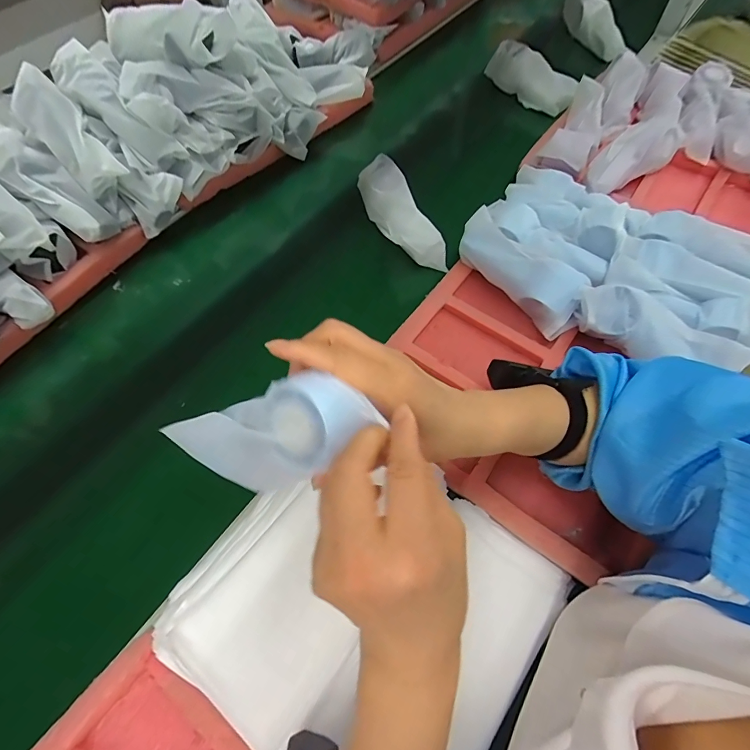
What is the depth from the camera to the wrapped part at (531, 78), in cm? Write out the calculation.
Edge pixels: (494, 53), (568, 106)
Physical size across the view ≈ 16.5 cm
Size in pixels = √((568 - 494)² + (106 - 53)²) = 91 px
Focal length ≈ 400 px
Distance from the camera = focal length × physical size / size in pixels = 400 × 16.5 / 91 = 72.5 cm
